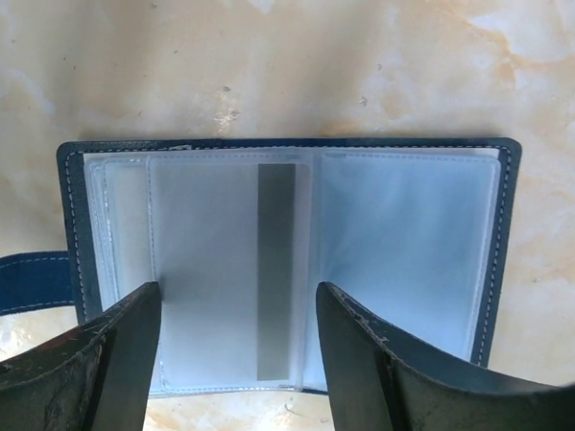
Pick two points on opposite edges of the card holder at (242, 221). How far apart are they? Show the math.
Real span ≈ 16.2 cm
Edges: (74, 270), (502, 260)
Span in pixels = √((502 - 74)² + (270 - 260)²) = 428 px
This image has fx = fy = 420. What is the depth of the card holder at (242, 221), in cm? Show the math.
Distance from the camera = focal length · real span / span in pixels = 420 · 16.2 / 428 = 15.9 cm
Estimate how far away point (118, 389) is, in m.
0.097
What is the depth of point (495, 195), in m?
0.149
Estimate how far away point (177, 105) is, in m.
0.148
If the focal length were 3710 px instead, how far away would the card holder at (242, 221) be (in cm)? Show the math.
Distance from the camera = focal length · real span / span in pixels = 3710 · 16.2 / 428 = 140.4 cm
